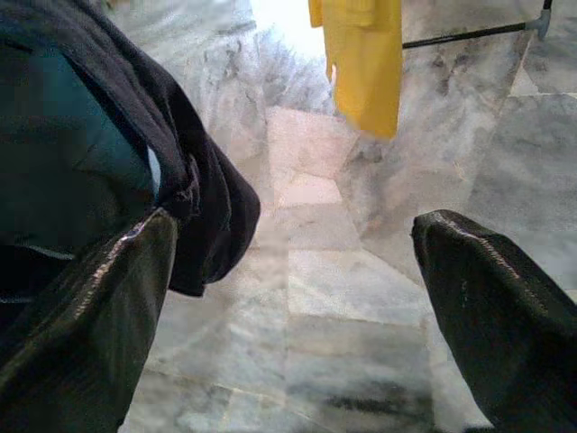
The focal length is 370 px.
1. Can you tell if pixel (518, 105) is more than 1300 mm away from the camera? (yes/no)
No
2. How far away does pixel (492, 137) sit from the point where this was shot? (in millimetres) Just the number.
845
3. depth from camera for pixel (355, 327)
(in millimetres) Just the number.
715
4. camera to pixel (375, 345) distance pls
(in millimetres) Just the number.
689
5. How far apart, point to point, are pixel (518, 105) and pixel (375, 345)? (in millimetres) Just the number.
666
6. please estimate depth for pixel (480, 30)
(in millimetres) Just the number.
1045
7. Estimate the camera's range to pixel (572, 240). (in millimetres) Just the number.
684
